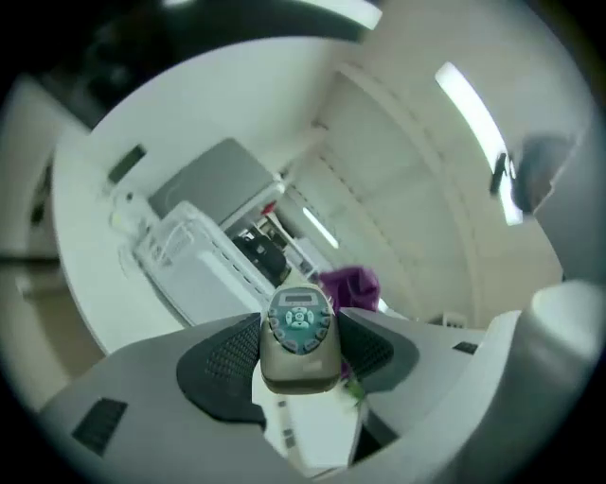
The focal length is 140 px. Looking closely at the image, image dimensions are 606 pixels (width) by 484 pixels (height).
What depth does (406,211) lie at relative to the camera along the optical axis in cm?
190.2

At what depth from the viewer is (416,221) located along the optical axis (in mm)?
1872

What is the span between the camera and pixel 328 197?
3.079m

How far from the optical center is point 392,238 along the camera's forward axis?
2.532 meters

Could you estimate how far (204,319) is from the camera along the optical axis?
1.077 feet

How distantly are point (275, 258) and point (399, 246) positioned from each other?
255.2 centimetres

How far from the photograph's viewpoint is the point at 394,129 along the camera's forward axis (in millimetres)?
1225

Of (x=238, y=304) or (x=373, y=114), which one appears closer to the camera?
(x=238, y=304)

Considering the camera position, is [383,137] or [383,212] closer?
[383,137]

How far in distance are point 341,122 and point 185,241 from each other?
7.327ft

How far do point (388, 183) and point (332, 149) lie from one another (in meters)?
1.056

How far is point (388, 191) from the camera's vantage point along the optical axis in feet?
6.344

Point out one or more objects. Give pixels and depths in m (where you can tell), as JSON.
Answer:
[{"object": "grey remote control", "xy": [299, 336], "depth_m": 0.080}, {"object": "purple cloth", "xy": [347, 283]}]

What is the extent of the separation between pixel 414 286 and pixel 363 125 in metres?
3.398

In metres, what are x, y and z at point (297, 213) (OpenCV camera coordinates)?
(-0.124, -0.813, 4.236)

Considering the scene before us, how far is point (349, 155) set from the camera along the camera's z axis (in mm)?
1974

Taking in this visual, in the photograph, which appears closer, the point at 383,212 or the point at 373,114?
the point at 373,114

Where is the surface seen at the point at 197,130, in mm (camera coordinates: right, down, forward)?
(-619, -650, 609)
